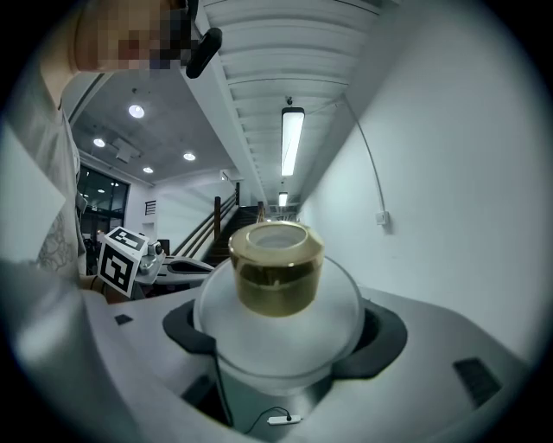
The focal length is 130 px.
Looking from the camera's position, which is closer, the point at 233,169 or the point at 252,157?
the point at 252,157

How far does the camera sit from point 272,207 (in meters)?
4.950

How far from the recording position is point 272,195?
4045 millimetres

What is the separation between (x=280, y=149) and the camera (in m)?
1.905

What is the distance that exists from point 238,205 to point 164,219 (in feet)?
13.682

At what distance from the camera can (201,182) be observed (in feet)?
19.380

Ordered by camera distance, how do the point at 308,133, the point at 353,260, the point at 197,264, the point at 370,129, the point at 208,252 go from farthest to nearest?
the point at 208,252 → the point at 308,133 → the point at 353,260 → the point at 370,129 → the point at 197,264

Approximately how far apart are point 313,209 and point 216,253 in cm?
263.8

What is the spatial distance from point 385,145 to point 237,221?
4.756 meters

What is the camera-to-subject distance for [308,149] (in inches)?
75.25

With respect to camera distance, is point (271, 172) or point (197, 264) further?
point (271, 172)

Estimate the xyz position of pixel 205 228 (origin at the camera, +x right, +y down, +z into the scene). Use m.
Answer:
(-1.937, 0.223, 3.213)

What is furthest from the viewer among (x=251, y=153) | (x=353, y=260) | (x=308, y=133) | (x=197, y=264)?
(x=251, y=153)

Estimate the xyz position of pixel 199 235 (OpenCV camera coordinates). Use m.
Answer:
(-1.949, 0.378, 2.936)

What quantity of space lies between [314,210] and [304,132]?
1558 millimetres

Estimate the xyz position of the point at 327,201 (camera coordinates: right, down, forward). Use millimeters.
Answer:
(752, -291, 1887)

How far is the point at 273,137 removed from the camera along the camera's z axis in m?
1.631

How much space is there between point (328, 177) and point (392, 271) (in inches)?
57.13

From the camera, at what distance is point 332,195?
1.707 metres

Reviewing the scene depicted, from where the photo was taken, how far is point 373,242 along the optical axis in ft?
2.918

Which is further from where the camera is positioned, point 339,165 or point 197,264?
point 339,165

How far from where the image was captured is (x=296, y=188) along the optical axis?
11.760 feet

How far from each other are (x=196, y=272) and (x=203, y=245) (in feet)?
11.578
